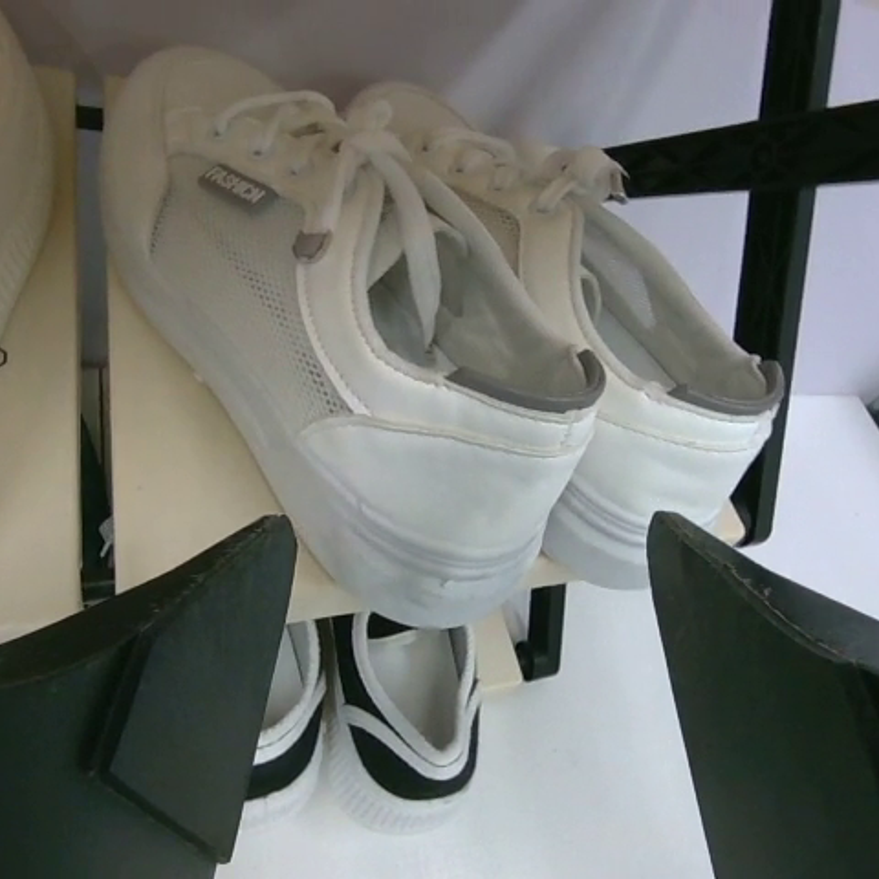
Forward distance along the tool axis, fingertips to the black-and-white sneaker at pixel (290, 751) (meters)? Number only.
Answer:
0.013
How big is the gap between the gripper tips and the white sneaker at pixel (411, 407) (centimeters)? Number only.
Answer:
3.9
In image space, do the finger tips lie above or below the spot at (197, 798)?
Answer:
above
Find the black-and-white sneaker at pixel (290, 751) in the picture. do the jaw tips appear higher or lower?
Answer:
higher
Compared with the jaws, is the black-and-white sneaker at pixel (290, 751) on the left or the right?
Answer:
left
